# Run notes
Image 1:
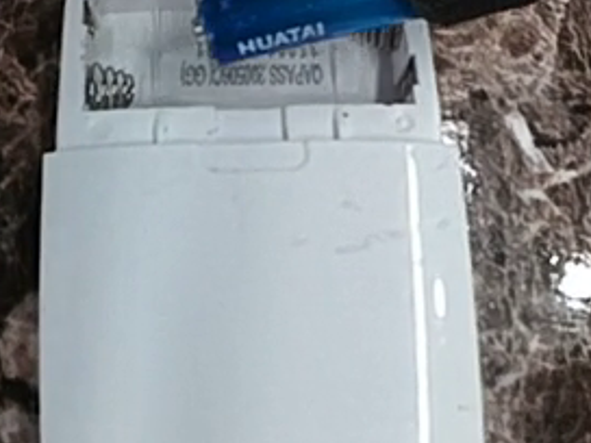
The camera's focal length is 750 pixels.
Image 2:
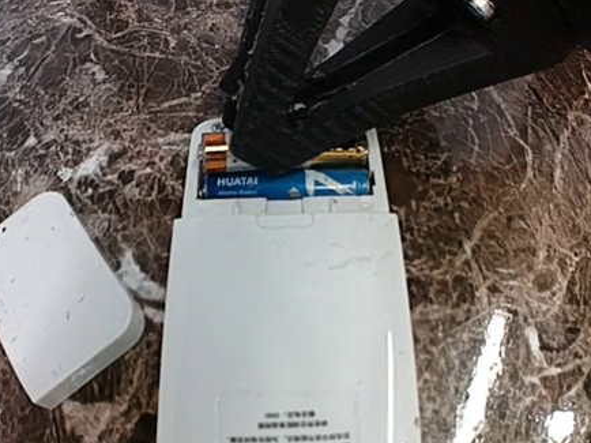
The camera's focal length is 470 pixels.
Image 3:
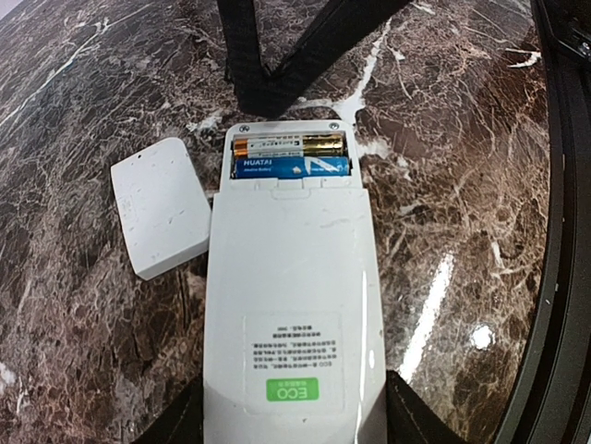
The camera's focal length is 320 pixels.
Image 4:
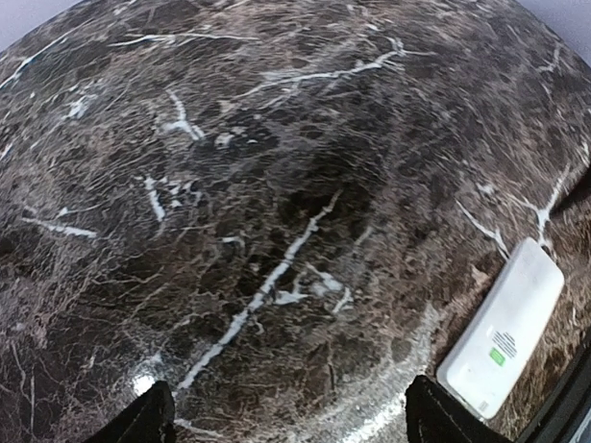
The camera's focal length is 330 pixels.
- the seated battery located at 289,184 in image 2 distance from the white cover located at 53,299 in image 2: 67 mm.
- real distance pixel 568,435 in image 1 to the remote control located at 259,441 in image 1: 53 mm.
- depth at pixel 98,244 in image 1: 90 mm.
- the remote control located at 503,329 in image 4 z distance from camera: 190 mm.
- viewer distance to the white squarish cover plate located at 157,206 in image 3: 115 mm.
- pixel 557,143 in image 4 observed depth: 284 mm.
